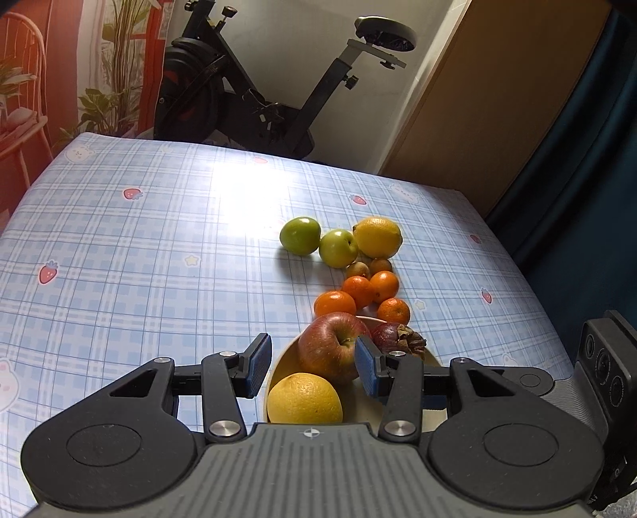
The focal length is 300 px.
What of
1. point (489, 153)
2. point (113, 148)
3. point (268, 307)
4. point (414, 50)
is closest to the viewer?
point (268, 307)

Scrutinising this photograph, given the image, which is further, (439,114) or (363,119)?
(363,119)

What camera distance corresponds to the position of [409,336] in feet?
0.817

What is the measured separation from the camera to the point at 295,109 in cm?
94.1

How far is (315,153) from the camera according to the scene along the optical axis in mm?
1326

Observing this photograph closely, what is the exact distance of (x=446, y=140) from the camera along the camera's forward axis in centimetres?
60.4

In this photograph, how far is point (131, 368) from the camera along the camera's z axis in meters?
0.209

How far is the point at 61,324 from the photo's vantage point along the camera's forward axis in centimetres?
20.1

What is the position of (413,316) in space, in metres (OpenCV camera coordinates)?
(0.127, 0.059, 0.351)

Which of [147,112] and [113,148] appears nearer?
[113,148]

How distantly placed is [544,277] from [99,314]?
0.779 metres

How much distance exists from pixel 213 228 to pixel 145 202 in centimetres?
10.3

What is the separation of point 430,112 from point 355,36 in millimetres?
679

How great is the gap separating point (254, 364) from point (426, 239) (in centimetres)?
43.4

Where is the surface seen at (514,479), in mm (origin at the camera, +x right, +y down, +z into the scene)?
(39, 41, 36)

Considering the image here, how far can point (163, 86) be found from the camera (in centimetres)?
91.4

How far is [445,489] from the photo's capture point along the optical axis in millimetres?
39

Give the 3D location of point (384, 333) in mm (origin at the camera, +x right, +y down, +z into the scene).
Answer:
(65, 58, 256)

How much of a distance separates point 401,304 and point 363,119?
110.1cm

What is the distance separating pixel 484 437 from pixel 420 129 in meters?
0.697

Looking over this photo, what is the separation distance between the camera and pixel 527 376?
0.579ft

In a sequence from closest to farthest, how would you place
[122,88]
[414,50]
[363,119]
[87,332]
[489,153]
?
[87,332] → [489,153] → [122,88] → [414,50] → [363,119]

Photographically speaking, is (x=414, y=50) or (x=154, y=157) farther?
(x=414, y=50)
